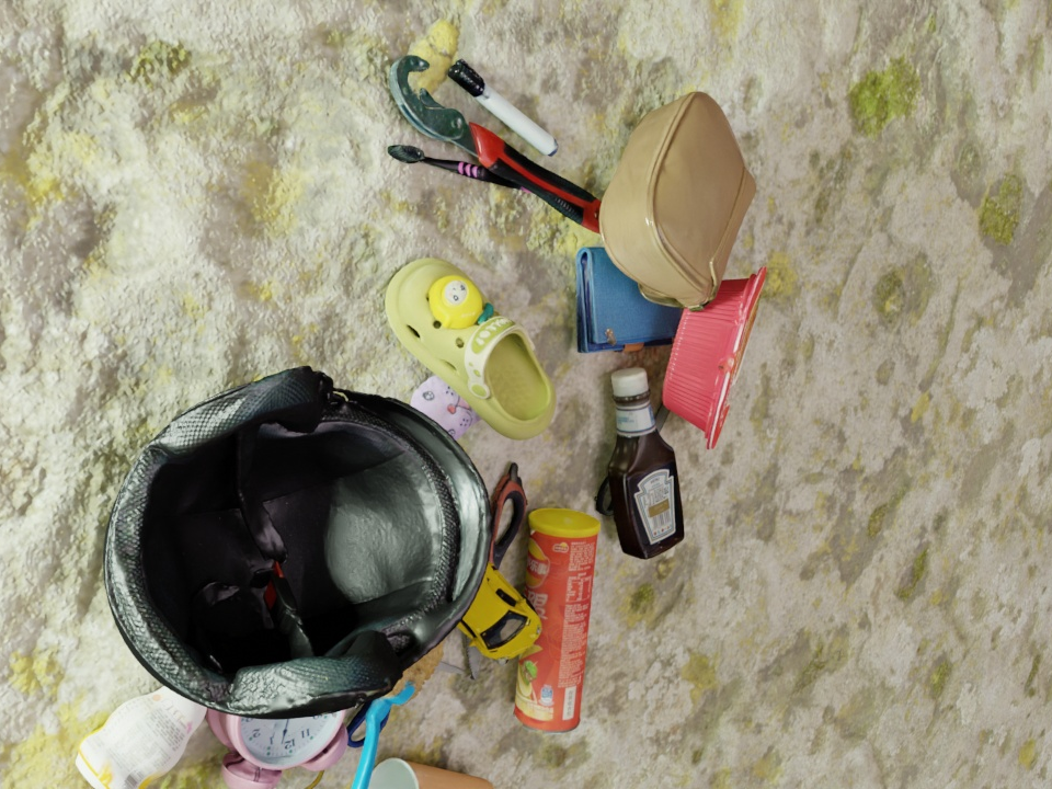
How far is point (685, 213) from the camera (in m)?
0.92
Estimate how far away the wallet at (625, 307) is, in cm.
100.9
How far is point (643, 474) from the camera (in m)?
1.02
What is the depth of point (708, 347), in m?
0.99
